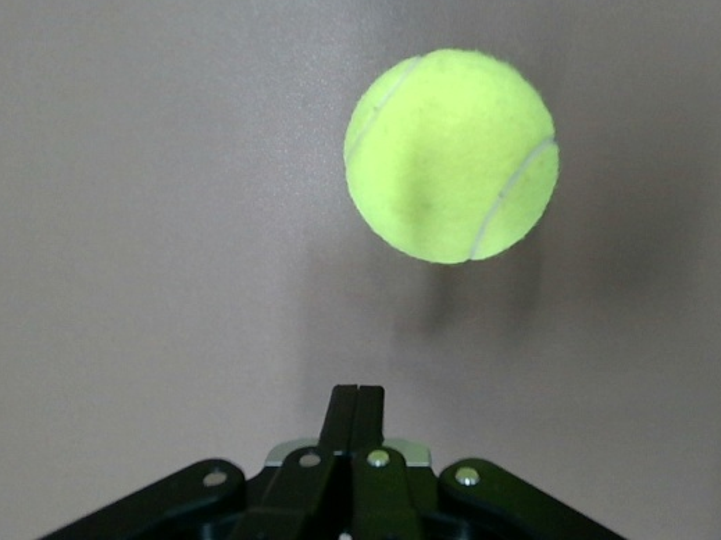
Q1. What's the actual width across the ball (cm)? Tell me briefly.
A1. Somewhere near 6.3 cm.

